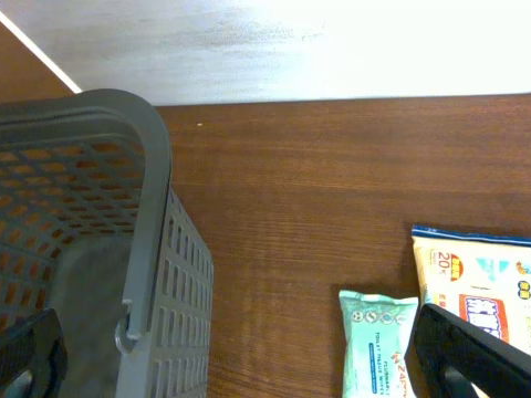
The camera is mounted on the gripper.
### tcp to the grey basket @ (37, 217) along the approach axis, how far
Around 32 cm forward.

### Does the green packet lie closer than 19 cm to the tips of the claw?
No

### Lateral offset, tool tip to the grey basket?
26 cm left to line up with the grey basket.

